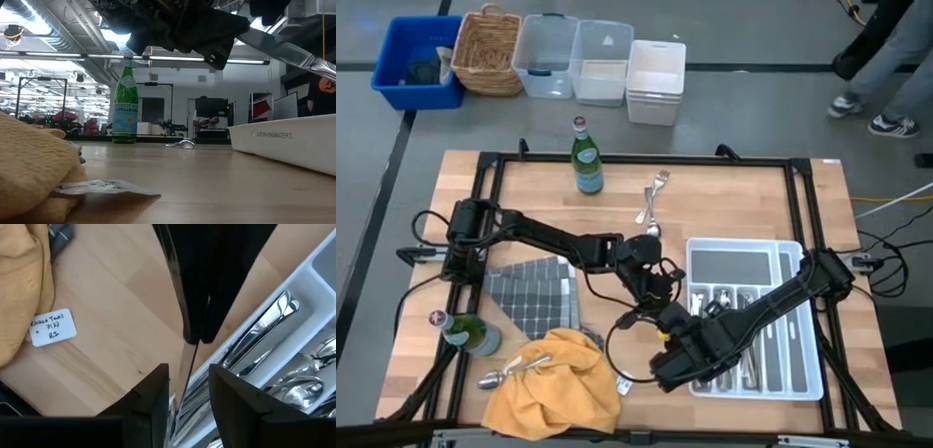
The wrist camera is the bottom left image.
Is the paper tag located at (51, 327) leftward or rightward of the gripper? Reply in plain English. To line up with the paper tag located at (51, 327), the gripper must shift left.
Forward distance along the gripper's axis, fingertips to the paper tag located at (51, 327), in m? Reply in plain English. The fingertips would draw level with the paper tag located at (51, 327) after a forward move of 0.138 metres.
